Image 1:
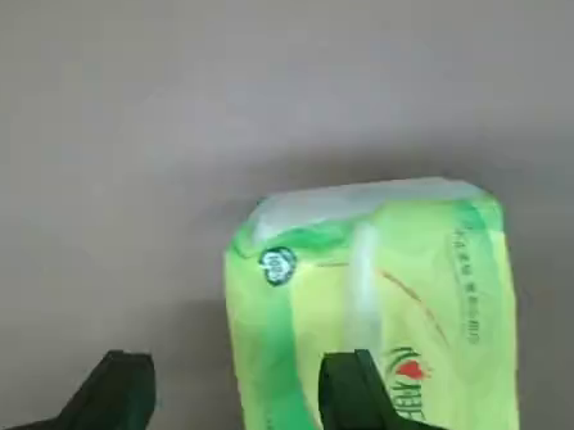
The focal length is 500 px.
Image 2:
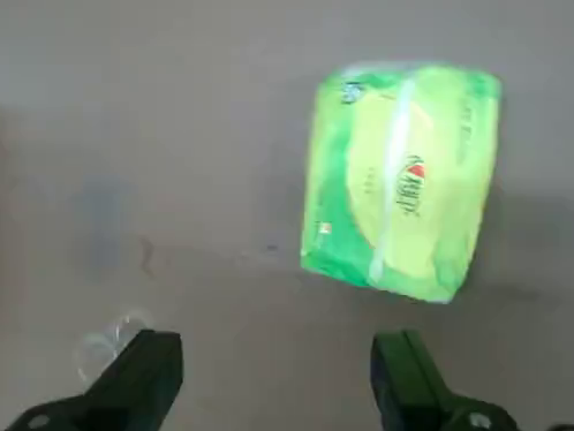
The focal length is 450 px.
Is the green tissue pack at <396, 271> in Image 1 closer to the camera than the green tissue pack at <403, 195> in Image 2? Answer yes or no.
Yes.
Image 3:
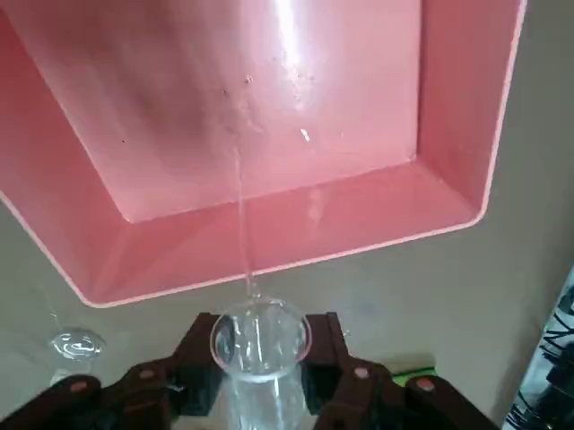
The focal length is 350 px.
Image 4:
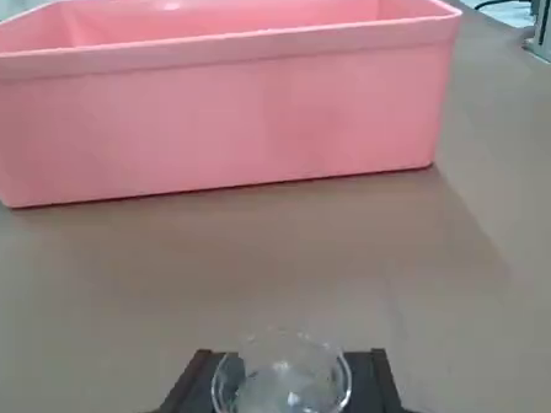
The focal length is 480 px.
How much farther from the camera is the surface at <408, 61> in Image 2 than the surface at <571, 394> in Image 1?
2.5 inches.
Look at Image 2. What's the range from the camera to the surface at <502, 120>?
11.1 inches.
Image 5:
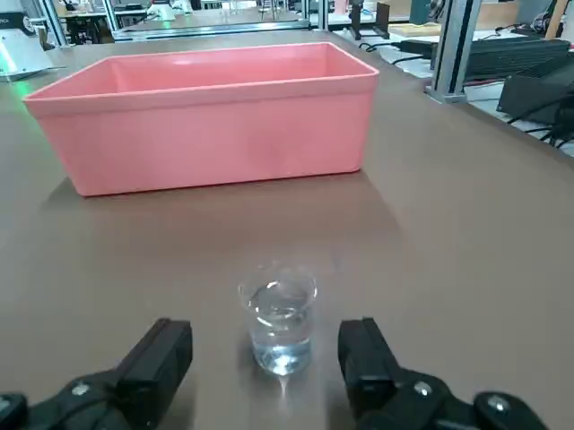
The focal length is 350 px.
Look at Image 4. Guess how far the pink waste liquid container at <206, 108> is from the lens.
11.7 inches.
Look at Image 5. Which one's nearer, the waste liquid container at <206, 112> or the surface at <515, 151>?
The waste liquid container at <206, 112>.
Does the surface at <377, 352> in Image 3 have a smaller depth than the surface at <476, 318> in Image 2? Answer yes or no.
No.
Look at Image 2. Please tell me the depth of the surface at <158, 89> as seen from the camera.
13.8 inches.
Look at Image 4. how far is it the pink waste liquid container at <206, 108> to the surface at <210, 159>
1.4 inches.
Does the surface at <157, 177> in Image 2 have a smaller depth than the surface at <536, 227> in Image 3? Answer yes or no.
Yes.
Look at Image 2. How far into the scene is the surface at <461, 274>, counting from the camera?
10.3 inches.
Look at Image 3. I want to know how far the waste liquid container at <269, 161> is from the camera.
12.9 inches.
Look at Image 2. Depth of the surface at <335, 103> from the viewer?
10.3 inches.
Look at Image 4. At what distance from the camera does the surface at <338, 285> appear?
9.2 inches.
